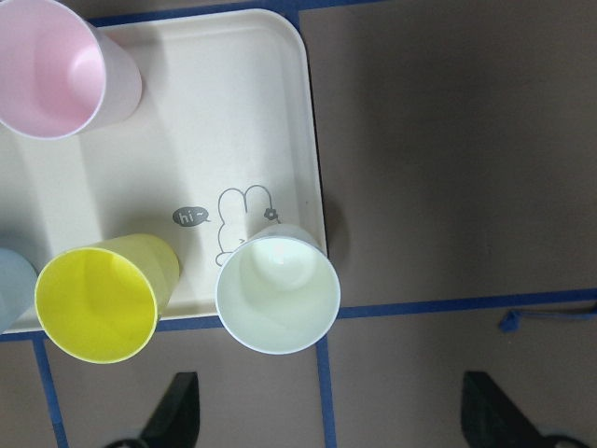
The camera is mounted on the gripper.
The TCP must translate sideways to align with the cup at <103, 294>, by 0.159 metres to the left.
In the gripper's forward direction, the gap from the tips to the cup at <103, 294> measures 0.157 metres.
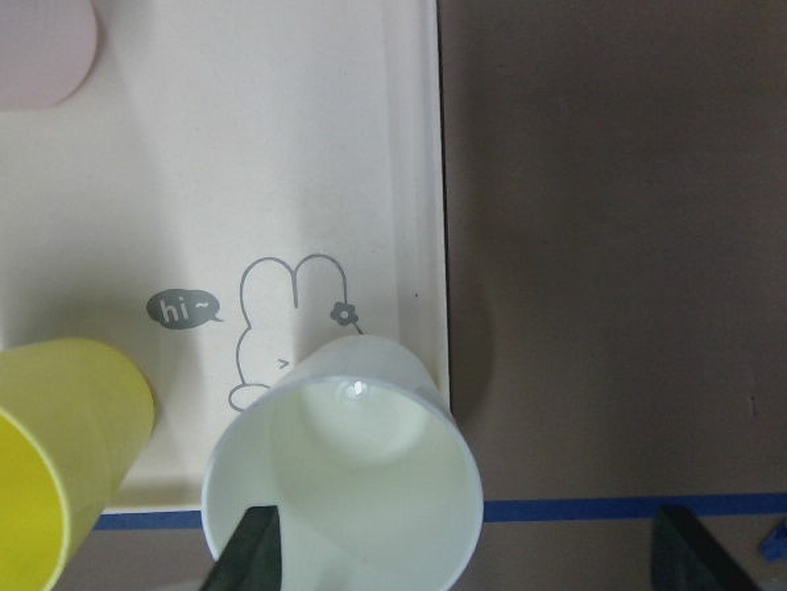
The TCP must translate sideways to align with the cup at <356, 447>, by 0.041 metres to the left.
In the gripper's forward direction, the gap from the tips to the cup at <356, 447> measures 0.091 metres.
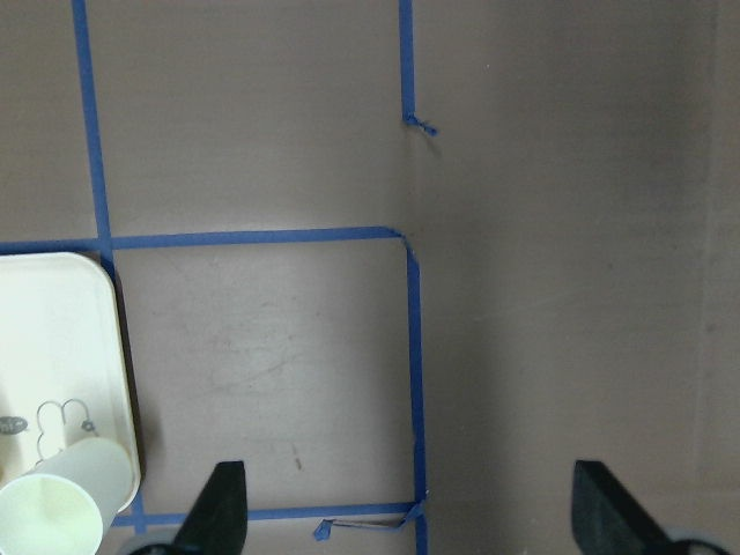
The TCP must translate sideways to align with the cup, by 0.264 metres to the left.
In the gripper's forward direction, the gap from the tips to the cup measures 0.246 metres.
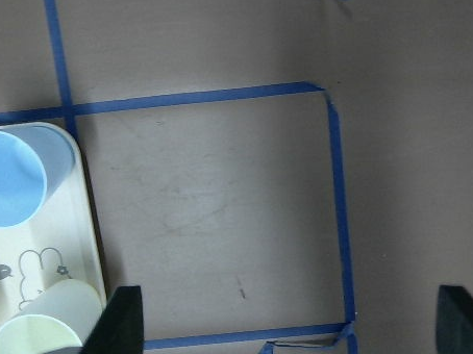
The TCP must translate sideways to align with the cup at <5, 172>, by 0.237 metres to the left.
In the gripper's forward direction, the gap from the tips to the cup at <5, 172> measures 0.266 metres.
